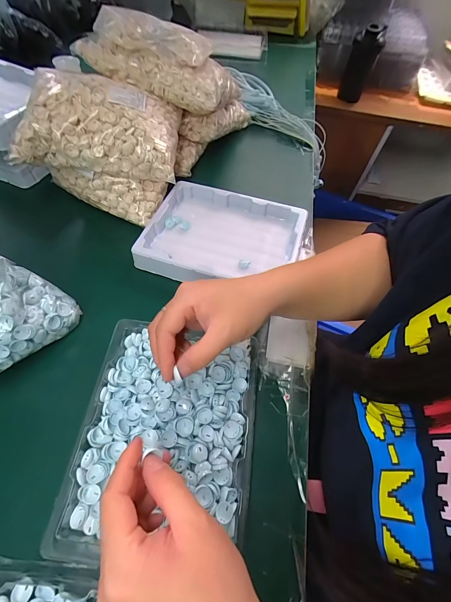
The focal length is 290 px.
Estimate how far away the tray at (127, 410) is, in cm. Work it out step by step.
Opposite edges: (255, 340), (43, 558)
Actual span ≈ 31.3 cm
Span in the image = √((255 − 43)² + (558 − 340)²) = 304 px
Distance from the camera = focal length × actual span ÷ span in the image = 290 × 31.3 ÷ 304 = 29.9 cm
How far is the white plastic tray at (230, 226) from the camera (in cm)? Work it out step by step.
Opposite edges: (148, 223), (298, 258)
Actual span ≈ 22.9 cm
Span in the image = √((298 − 148)² + (258 − 223)²) = 154 px
Distance from the camera = focal length × actual span ÷ span in the image = 290 × 22.9 ÷ 154 = 43.1 cm
